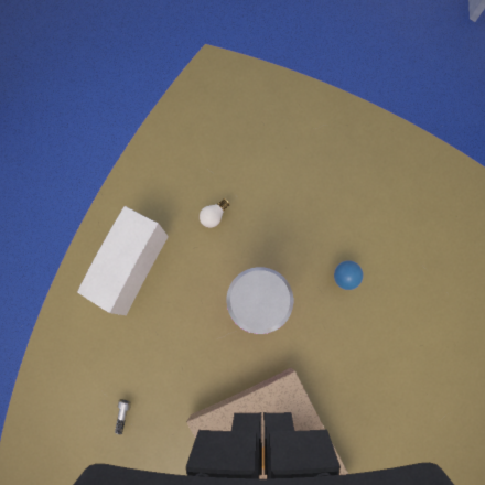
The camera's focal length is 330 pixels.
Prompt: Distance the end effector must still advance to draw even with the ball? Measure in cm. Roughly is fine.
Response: around 28 cm

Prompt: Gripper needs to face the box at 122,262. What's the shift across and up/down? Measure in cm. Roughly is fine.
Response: left 17 cm and up 6 cm

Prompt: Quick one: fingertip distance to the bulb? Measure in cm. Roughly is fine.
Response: around 33 cm

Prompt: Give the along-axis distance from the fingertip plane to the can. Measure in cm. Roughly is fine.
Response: around 18 cm

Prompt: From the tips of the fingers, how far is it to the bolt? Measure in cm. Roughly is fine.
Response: around 34 cm

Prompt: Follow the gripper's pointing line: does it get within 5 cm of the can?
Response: yes

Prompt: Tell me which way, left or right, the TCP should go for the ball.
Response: right

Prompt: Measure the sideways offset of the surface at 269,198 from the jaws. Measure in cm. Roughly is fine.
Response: right 1 cm

